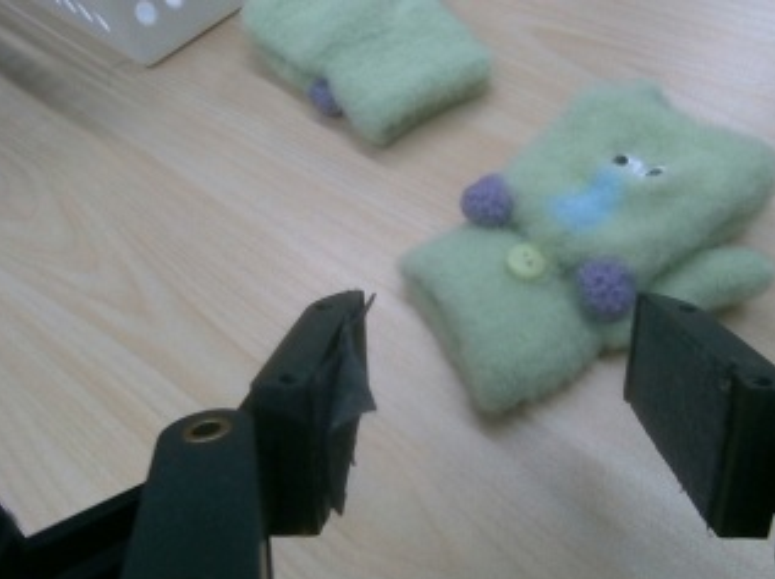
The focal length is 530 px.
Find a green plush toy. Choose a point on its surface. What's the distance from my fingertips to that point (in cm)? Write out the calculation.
Where the fingertips would meet: at (490, 324), depth ≈ 11.2 cm
Green plush toy: at (607, 218), depth ≈ 15.3 cm
Forward = object depth - fingertip depth = 15.3 - 11.2 = 4.1 cm
Right of the fingertips ≈ 3.7 cm
Down from the fingertips ≈ -2.8 cm
Distance = sqrt(forward^2 + right^2 + down^2) = sqrt(4.1^2 + 3.7^2 + (-2.8)^2) = 6.2 cm
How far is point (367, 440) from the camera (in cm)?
14.6
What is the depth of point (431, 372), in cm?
15.4
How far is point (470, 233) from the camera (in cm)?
16.6
